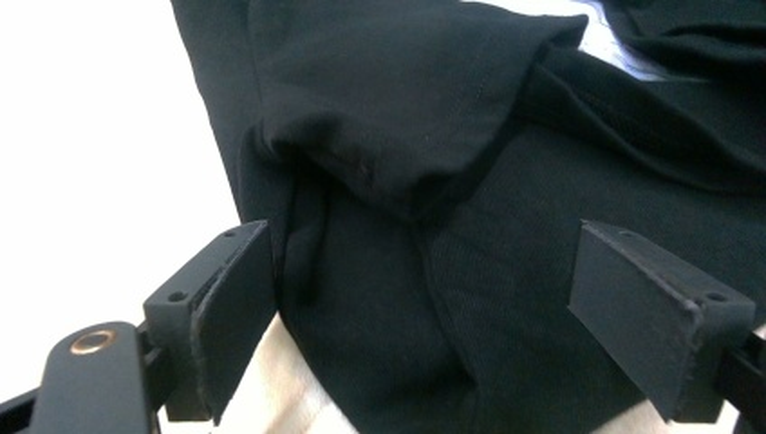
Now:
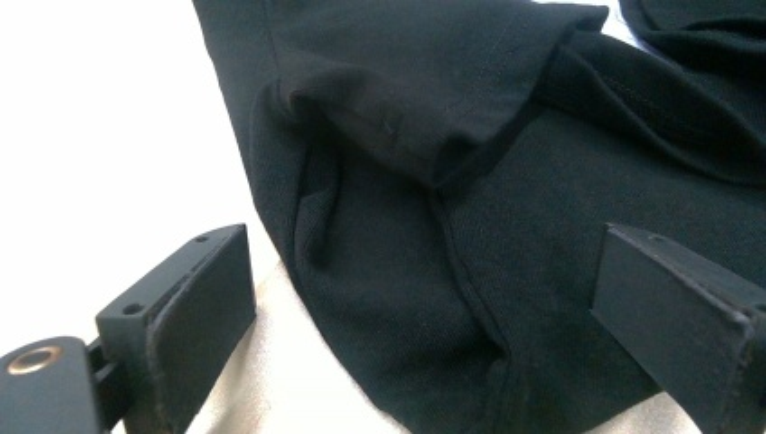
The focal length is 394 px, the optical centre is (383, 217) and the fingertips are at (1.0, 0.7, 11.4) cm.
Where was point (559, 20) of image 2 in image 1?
[532, 39]
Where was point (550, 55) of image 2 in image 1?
[525, 74]
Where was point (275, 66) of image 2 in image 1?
[259, 104]
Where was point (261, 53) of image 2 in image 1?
[246, 88]
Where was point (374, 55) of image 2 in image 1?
[356, 83]
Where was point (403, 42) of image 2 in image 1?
[384, 68]
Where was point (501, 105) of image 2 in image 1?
[479, 128]
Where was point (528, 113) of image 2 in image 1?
[509, 129]
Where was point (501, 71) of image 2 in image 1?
[478, 93]
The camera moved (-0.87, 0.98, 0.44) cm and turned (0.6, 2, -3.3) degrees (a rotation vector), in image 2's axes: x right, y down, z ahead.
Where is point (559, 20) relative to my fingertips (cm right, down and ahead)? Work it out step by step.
In image 1: (532, 39)
Lens distortion: small
Corrected for the turn = (532, 39) rotated by (-0.6, -2, 3.3) degrees = (526, 54)
Disparity in y = 54 - 20 = 34 px
Pixels from centre = 54 - 217 = -163 px
Depth = (focal length * move down - pixels from centre * move ahead) / disparity = (394 * 0.98 - (-163) * 0.44) / 34 = (386.12 - (-71.72)) / 34 = 457.84 / 34 = 13.5 cm
Right of the camera = (x - centre x) * depth / focal length = (559 - 383) * 13.5 / 394 = 6.0 cm
Down from the camera = (y - centre y) * depth / focal length = (20 - 217) * 13.5 / 394 = -6.8 cm
Offset = (right, down, depth) - fingertips = (6.0, -6.8, 13.5) - (1.0, 0.7, 11.4) = (5.0, -7.5, 2.1) cm
Between the fingers? no
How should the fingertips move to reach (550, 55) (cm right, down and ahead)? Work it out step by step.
In image 1: (525, 74)
Lens distortion: small
Corrected for the turn = (525, 74) rotated by (-0.6, -2, 3.3) degrees = (517, 88)
Disparity in x = 517 - 550 = -33 px
Pixels from centre = 517 - 383 = 134 px
Depth = (focal length * move right - pixels from centre * move ahead) / disparity = (394 * (-0.87) - 134 * 0.44) / (-33) = (-342.78 - 58.96) / (-33) = -401.74 / (-33) = 12.2 cm
Right of the camera = (x - centre x) * depth / focal length = (550 - 383) * 12.2 / 394 = 5.2 cm
Down from the camera = (y - centre y) * depth / focal length = (55 - 217) * 12.2 / 394 = -5.0 cm
Offset = (right, down, depth) - fingertips = (5.2, -5.0, 12.2) - (1.0, 0.7, 11.4) = (4.2, -5.7, 0.8) cm
Between the fingers? no
